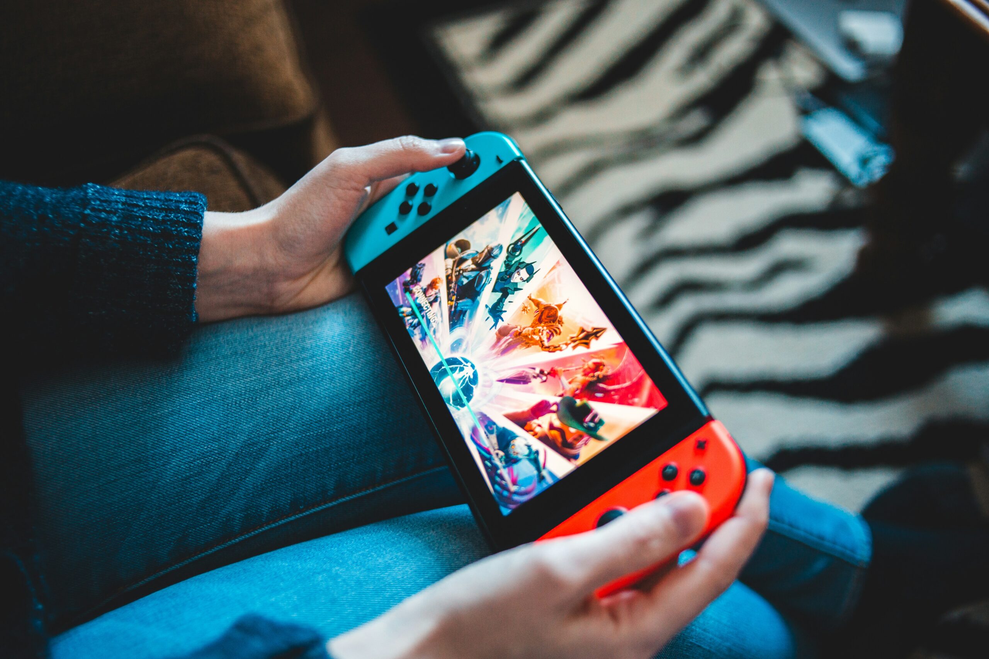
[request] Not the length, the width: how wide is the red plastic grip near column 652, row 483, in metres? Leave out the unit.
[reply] 0.038
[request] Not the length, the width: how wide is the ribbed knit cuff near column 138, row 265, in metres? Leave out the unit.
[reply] 0.079
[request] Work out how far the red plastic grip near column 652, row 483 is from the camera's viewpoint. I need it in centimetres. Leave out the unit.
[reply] 29.4
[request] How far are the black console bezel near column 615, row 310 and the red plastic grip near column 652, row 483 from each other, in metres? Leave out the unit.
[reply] 0.079
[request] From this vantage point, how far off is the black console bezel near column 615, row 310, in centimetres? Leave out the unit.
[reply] 31.3
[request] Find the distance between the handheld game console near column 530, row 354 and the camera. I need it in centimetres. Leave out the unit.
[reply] 32.6
